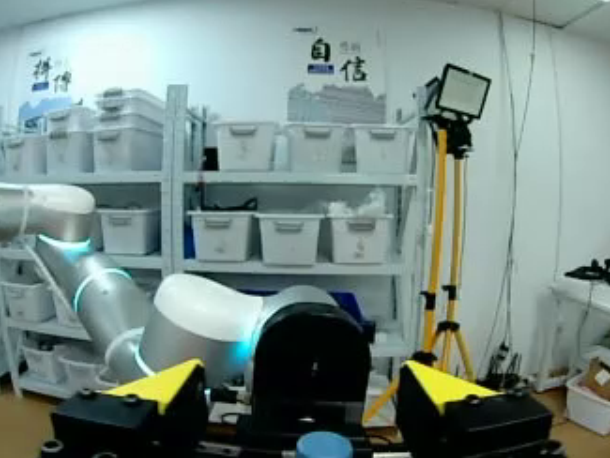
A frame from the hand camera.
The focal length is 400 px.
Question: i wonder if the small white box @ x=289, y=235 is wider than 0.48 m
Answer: no

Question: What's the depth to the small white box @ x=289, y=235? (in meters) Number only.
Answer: 1.74

